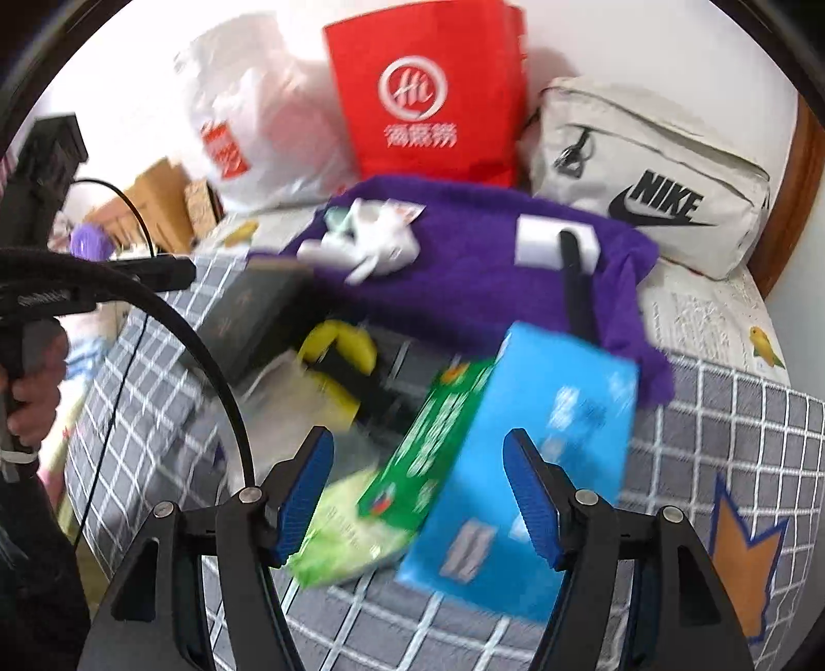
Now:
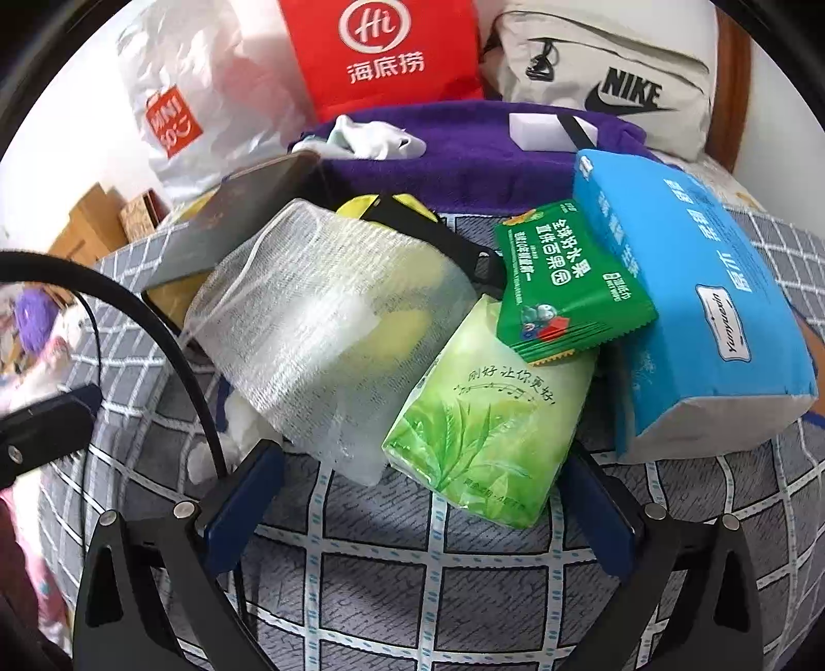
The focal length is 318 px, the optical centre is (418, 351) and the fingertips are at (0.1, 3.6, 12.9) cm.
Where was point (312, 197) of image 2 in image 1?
[296, 316]
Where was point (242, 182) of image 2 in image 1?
[252, 285]
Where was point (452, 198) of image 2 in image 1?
[409, 331]
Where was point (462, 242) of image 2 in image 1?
[382, 394]
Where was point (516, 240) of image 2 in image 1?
[424, 410]
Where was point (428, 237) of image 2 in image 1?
[357, 391]
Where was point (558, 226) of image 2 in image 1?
[458, 402]
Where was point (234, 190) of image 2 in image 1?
[244, 295]
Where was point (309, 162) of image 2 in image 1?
[300, 281]
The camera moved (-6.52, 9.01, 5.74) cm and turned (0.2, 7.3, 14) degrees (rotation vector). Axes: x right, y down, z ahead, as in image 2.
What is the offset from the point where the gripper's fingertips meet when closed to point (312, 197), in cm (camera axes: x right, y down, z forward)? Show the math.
In image 1: (296, 316)
Lens distortion: too large to triangulate
Depth ≈ 16.9 cm
Right of the camera ≈ -6.4 cm
Down from the camera ≈ -9.3 cm
Offset = (right, down, depth) - fingertips = (-6.4, -9.3, 16.9) - (0.1, 3.6, 12.9) = (-6.5, -12.9, 4.0) cm
Between the fingers? no
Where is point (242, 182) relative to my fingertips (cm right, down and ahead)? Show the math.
In image 1: (252, 285)
Lens distortion: too large to triangulate
Depth ≈ 15.7 cm
Right of the camera ≈ -11.1 cm
Down from the camera ≈ -10.6 cm
Offset = (right, down, depth) - fingertips = (-11.1, -10.6, 15.7) - (0.1, 3.6, 12.9) = (-11.2, -14.2, 2.8) cm
Between the fingers? no
